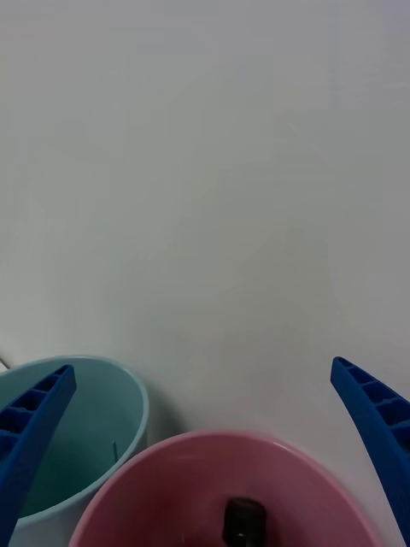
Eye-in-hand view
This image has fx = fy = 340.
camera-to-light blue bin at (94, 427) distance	349 mm
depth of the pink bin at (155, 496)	239 mm
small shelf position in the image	no small shelf visible
